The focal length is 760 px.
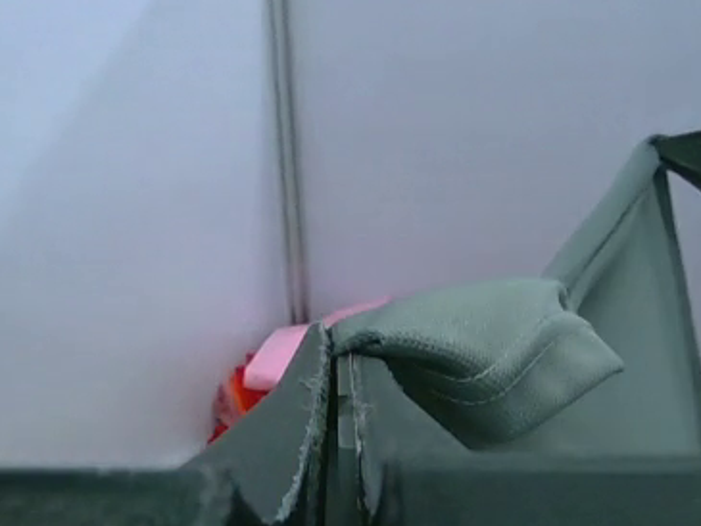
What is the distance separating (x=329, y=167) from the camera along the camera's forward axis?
1.22m

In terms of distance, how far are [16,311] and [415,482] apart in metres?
0.99

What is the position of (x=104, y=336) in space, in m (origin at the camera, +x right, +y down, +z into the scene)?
(-0.341, 0.102, 1.051)

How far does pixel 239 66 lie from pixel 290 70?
9.8 cm

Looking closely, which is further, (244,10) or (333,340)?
(244,10)

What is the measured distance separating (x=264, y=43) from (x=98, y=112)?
0.32 meters

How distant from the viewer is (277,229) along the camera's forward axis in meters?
1.29

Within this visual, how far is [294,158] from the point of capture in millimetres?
1253

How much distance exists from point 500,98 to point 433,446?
0.97m

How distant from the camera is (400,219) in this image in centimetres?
116.4

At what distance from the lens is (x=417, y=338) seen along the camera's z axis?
12.1 centimetres

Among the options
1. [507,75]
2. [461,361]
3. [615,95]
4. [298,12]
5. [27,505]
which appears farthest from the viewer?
[298,12]

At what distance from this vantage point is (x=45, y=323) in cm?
97.2

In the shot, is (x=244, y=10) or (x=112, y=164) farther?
(x=244, y=10)

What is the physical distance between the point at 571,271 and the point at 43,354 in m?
0.77

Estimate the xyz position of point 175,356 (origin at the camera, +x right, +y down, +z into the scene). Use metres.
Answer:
(-0.268, 0.143, 1.165)

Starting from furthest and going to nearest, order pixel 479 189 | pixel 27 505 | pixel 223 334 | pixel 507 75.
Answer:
pixel 223 334 > pixel 479 189 > pixel 507 75 > pixel 27 505

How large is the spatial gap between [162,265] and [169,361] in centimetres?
15.5

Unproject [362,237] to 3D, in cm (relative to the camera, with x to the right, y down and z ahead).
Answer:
(1.9, -4.2, 122.3)

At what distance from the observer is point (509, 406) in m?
0.13

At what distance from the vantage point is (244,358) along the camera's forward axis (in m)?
1.29

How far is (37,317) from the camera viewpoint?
3.149 feet

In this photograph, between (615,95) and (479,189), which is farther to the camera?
(479,189)
